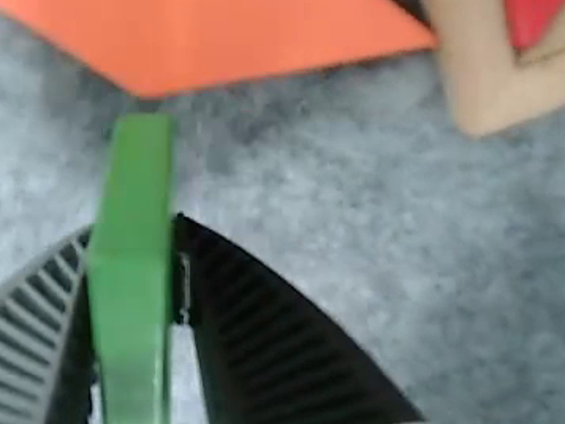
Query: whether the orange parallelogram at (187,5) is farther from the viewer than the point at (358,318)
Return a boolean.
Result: false
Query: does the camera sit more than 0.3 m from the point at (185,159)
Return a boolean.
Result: false
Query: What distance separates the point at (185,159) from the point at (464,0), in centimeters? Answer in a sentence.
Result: Between the point at (185,159) and the point at (464,0), the distance is 5.5 cm.
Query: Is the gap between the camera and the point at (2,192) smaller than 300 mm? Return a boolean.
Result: true
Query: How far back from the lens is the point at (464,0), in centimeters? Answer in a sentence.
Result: From where the picture was taken, the point at (464,0) is about 11.3 cm away.
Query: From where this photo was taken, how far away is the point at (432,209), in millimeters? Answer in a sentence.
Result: The point at (432,209) appears at a camera distance of 145 mm.
